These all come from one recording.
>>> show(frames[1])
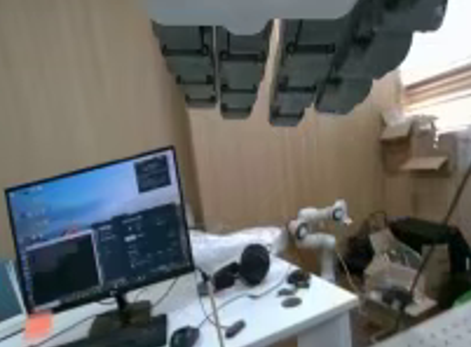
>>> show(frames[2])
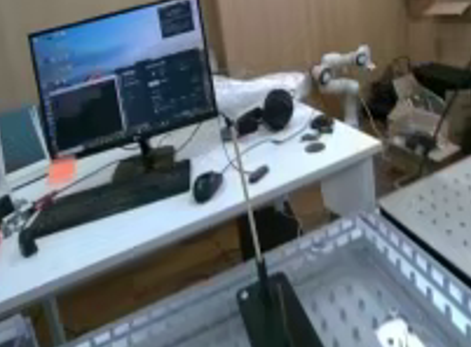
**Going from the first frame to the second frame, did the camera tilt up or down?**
down

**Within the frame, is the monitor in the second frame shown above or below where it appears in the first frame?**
above

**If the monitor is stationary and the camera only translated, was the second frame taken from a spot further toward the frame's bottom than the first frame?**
yes

